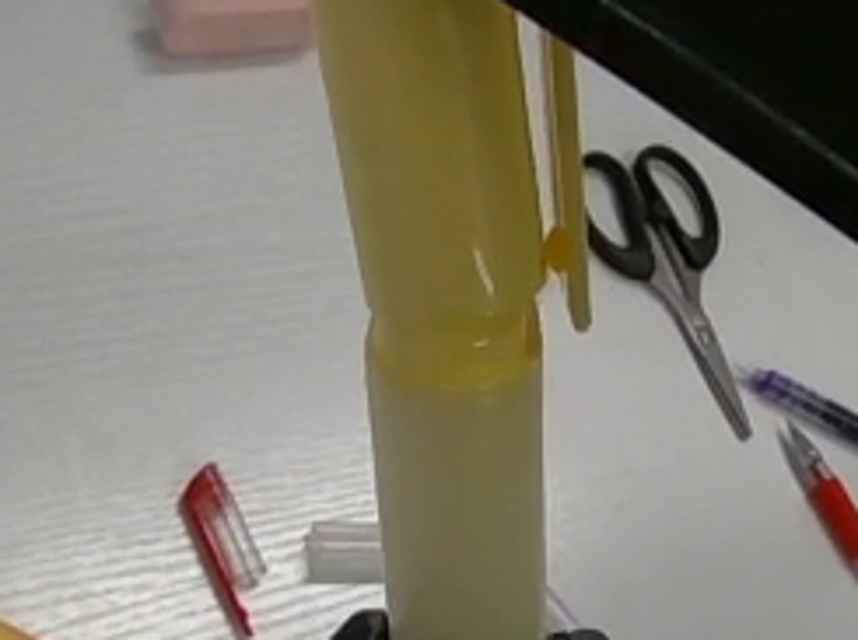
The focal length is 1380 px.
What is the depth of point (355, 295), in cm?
42.8
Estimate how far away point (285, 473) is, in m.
0.39
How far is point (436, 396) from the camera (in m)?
0.10
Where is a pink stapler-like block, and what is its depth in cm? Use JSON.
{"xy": [225, 5], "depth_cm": 42.5}
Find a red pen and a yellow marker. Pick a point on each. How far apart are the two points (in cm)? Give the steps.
Red pen: at (842, 515), depth ≈ 47.0 cm
Yellow marker: at (421, 50), depth ≈ 9.0 cm
Gap in the image plane ≈ 11.8 cm
Depth gap = 47.0 − 9.0 = 38.0 cm
Straight-line distance = √(gap in the image plane² + depth gap²) = √(11.8² + 38.0²) = 39.8 cm
